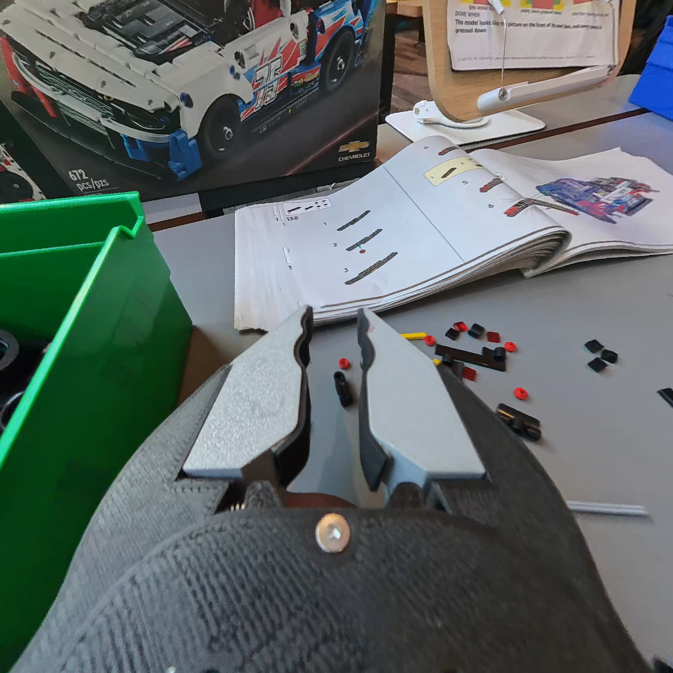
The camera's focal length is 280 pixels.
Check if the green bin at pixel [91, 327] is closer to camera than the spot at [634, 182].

Yes

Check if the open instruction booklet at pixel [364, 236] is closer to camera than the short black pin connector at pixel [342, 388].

No

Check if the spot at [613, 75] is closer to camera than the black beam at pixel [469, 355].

No

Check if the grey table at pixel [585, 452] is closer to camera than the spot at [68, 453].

No

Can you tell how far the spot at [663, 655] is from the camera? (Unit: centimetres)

11.8

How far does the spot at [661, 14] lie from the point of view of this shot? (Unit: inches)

81.6

